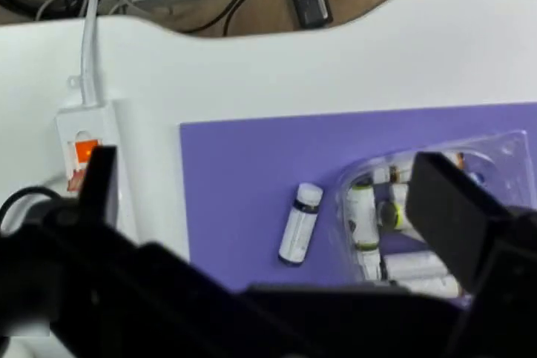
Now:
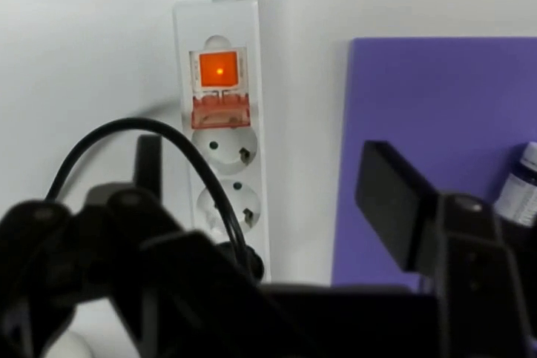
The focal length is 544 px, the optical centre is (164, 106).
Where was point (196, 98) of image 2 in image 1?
[76, 170]
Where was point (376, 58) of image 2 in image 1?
[196, 136]
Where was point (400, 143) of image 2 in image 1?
[220, 190]
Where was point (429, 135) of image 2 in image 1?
[238, 184]
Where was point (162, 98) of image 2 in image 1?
[61, 171]
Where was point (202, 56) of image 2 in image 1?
[77, 144]
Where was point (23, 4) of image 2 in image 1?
out of view
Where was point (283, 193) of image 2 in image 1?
[150, 231]
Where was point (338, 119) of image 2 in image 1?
[178, 177]
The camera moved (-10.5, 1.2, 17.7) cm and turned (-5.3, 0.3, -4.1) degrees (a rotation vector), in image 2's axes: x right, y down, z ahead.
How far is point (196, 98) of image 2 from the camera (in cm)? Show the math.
Match in image 1: (76, 170)
Lens distortion: small
Without the rotation = (76, 170) rotated by (5.3, -0.3, 4.1) degrees = (71, 113)
Parallax in x = 71 - 196 = -125 px
Pixels from centre = 71 - 164 = -93 px
Depth = (focal length × move right - pixels from centre × move ahead) / parallax = (544 × (-10.5) - (-93) × 17.7) / (-125) = (-5712 - (-1646.1)) / (-125) = -4065.9 / (-125) = 32.5 cm
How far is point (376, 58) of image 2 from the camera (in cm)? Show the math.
Match in image 1: (196, 136)
Lens distortion: small
Without the rotation = (196, 136) rotated by (5.3, -0.3, 4.1) degrees = (193, 88)
Parallax in x = 193 - 376 = -183 px
Pixels from centre = 193 - 164 = 29 px
Depth = (focal length × move right - pixels from centre × move ahead) / parallax = (544 × (-10.5) - 29 × 17.7) / (-183) = (-5712 - 513.3) / (-183) = -6225.3 / (-183) = 34.0 cm
